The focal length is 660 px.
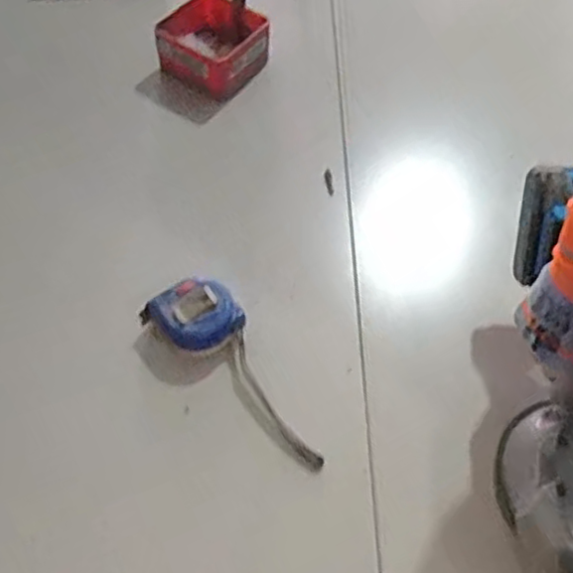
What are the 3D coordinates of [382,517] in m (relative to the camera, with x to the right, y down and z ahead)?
(0.074, 0.173, 0.510)

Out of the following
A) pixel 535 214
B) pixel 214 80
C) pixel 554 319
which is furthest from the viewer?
pixel 214 80

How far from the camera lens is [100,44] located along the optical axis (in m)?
0.829

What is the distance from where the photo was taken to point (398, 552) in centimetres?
49.5

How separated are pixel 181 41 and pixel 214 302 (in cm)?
35.3

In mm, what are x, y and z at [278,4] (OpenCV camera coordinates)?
(-10, -368, 824)

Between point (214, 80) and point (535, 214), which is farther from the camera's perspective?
point (214, 80)

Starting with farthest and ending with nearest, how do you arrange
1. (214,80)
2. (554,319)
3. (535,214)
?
(214,80)
(535,214)
(554,319)

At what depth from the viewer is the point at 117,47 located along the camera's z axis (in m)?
0.839

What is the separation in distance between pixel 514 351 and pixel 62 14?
2.168 ft

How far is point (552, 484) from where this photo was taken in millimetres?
464

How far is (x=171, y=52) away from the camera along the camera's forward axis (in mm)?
698

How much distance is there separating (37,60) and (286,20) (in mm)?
314

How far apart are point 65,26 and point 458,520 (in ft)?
2.319

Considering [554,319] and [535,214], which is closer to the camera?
[554,319]

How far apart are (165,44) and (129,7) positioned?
0.181 m

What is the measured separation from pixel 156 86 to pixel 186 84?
3.2 centimetres

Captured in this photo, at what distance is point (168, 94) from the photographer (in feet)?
2.310

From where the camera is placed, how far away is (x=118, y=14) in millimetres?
828

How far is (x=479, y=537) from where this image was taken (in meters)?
0.501

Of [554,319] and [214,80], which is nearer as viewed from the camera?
[554,319]

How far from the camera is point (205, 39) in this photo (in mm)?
750

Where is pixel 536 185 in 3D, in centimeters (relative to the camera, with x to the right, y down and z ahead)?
(20.4, -8.3, 51.9)
